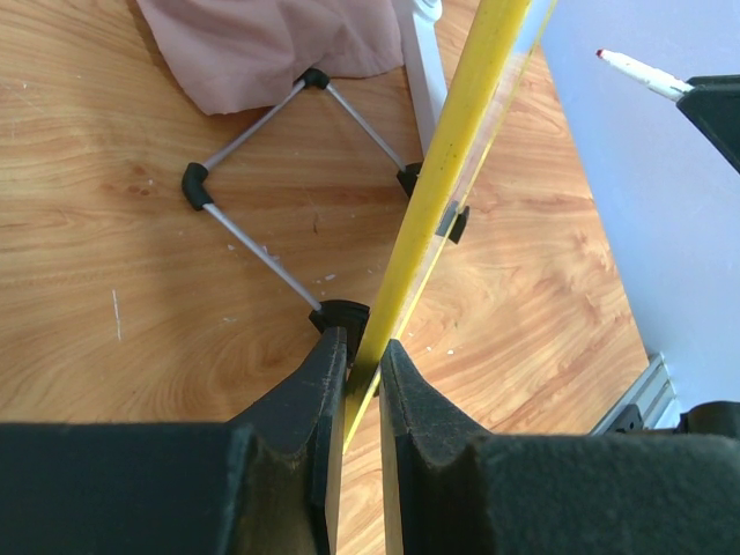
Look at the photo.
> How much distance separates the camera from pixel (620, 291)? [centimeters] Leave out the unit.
72.5
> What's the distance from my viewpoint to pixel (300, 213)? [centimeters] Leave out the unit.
31.0
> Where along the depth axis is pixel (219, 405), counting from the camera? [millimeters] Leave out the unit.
237
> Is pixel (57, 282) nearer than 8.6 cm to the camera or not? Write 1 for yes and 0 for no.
0
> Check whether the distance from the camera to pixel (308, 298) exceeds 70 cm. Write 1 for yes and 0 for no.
0
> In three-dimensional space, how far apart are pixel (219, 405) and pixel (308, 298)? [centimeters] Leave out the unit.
8.3
